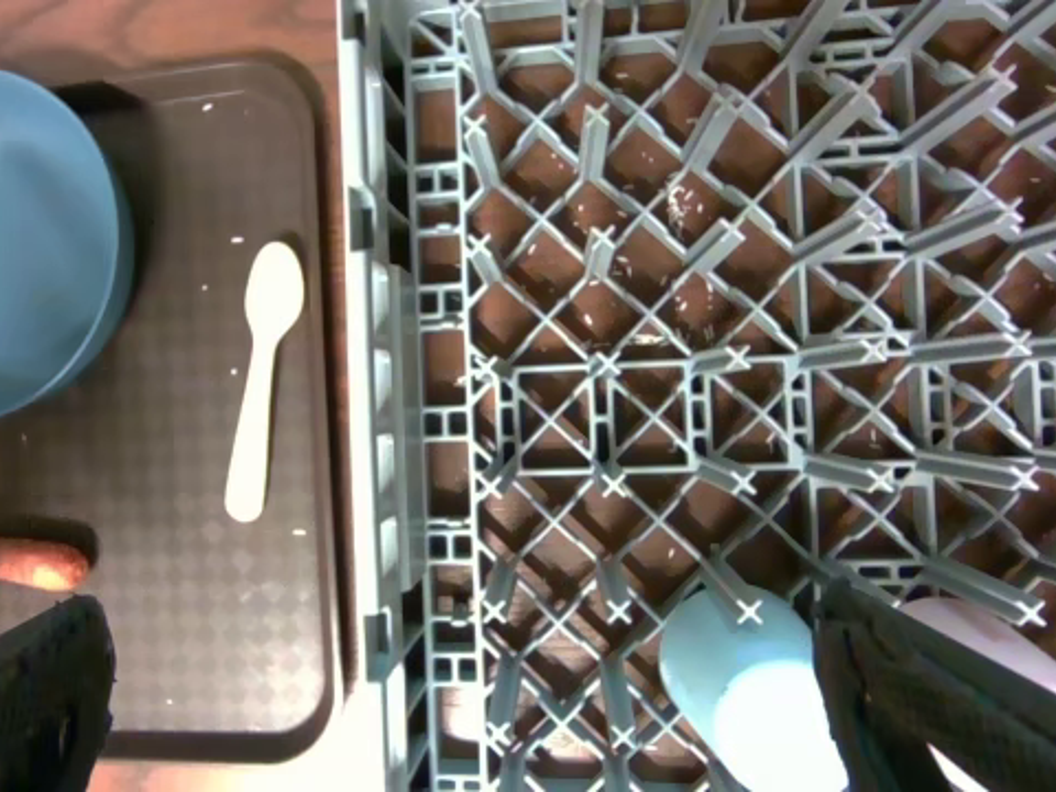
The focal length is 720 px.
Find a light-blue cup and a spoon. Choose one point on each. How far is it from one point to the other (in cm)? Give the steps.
Light-blue cup: at (735, 667), depth: about 28.6 cm
Spoon: at (276, 278), depth: about 41.0 cm
Offset in the image plane: about 27.8 cm
Depth offset = 41.0 - 28.6 = 12.4 cm
Total distance = sqrt(offset in the image plane^2 + depth offset^2) = sqrt(27.8^2 + 12.4^2) = 30.4 cm
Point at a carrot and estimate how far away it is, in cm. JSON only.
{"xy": [42, 564], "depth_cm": 41.6}
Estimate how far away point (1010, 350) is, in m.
0.284
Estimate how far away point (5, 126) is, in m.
0.428
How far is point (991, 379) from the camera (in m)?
0.351
